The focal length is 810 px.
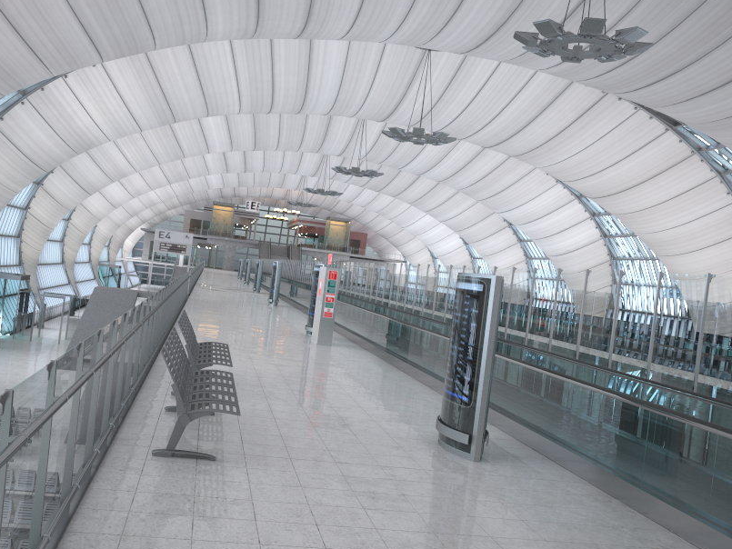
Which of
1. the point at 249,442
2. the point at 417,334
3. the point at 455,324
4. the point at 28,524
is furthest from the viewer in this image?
the point at 417,334

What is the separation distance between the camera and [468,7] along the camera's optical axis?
3044 cm

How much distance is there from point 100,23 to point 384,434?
945 inches

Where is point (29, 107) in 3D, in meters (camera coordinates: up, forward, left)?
(8.86, 42.21, 17.87)

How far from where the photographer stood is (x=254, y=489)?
241 inches

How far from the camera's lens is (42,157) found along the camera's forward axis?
45.8m

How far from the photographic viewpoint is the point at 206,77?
1755 inches

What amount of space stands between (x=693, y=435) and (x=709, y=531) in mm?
787

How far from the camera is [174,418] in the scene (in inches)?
329

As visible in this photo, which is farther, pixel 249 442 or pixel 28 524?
pixel 249 442

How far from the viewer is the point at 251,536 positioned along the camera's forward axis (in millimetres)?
5071

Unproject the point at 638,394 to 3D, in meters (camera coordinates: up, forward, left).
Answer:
(-1.42, 9.72, -3.24)

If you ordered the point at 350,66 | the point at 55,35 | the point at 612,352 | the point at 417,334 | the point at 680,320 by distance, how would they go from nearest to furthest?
the point at 680,320
the point at 612,352
the point at 417,334
the point at 55,35
the point at 350,66

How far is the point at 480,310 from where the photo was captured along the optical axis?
8.24m

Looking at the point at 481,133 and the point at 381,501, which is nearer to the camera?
the point at 381,501

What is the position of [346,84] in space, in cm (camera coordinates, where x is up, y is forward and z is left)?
(1097, 4662, 111)

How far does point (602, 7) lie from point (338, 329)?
53.4 feet

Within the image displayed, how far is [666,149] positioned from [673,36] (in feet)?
60.5

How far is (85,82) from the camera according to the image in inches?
1664

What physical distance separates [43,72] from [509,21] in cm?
1799

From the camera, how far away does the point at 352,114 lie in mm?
52043

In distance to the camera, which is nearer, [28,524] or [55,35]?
[28,524]

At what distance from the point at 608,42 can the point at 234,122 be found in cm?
4308
